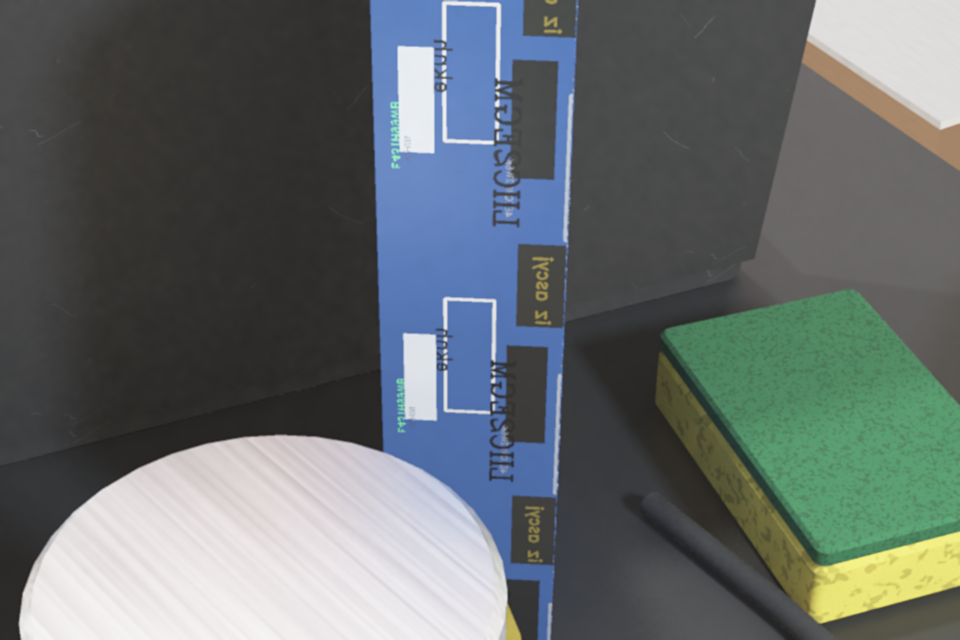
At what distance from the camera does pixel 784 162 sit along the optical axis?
24.75 inches

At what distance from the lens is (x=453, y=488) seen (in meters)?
0.394

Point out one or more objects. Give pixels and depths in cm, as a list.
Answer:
- sponge (822,448): 47.2 cm

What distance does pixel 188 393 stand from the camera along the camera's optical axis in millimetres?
510

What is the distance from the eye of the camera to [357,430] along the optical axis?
51.6 centimetres

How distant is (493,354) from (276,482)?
0.197 ft

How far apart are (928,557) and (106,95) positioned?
22.1 centimetres

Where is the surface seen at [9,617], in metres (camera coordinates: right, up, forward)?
(-0.113, -0.072, 0.459)

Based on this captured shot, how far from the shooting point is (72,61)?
1.381 feet

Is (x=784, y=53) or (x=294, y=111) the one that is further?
(x=784, y=53)

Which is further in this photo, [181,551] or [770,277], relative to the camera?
[770,277]

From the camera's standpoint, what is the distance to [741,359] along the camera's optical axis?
0.500 metres

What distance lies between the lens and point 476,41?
1.091 ft

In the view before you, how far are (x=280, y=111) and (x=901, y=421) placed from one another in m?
0.173

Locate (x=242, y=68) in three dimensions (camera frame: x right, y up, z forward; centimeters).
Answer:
(-5.5, 5.8, 44.1)

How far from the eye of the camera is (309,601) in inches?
12.15

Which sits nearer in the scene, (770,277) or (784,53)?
(784,53)

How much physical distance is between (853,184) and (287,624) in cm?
36.0
